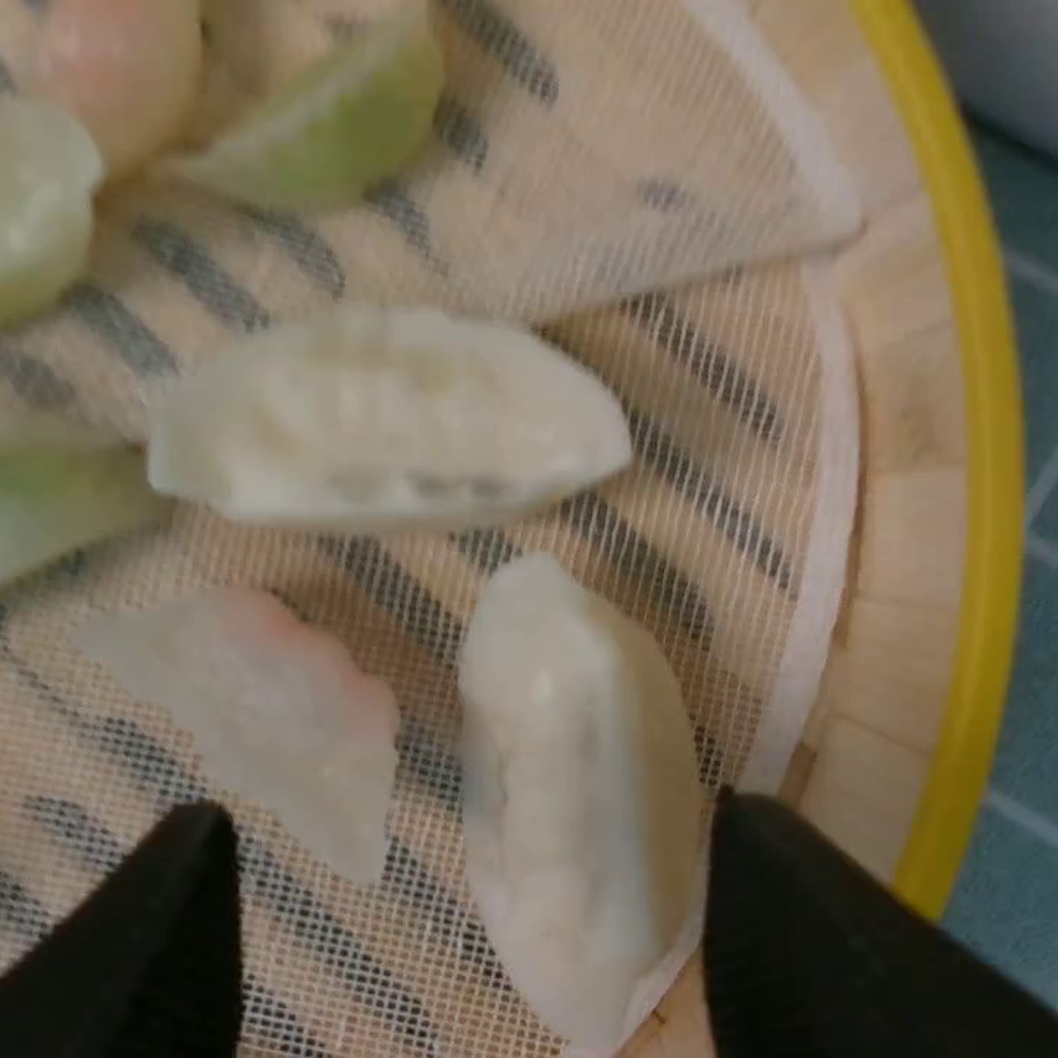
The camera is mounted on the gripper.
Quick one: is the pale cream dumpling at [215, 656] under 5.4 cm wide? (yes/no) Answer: yes
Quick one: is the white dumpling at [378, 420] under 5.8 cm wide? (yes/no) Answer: yes
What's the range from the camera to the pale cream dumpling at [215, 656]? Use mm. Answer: About 183 mm from the camera.
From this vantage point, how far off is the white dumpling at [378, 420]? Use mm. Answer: 177 mm, roughly.
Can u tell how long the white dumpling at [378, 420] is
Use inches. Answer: It's 2.5 in long.
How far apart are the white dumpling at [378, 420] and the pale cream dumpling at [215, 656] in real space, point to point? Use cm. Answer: approx 3.9 cm
